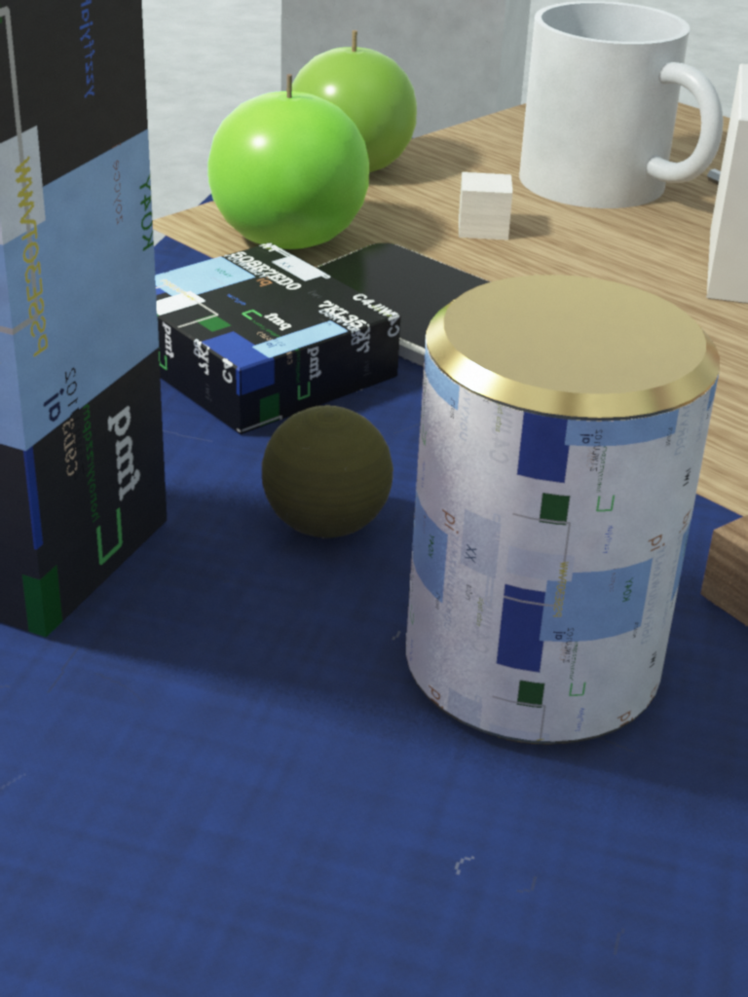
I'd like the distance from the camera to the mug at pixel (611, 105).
approx. 69.8 cm
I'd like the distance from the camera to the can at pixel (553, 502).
approx. 35.0 cm
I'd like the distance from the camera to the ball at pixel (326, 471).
approx. 44.9 cm
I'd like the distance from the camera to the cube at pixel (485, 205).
approx. 68.0 cm
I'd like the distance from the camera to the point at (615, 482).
approx. 34.7 cm
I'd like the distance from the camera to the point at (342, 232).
approx. 68.9 cm
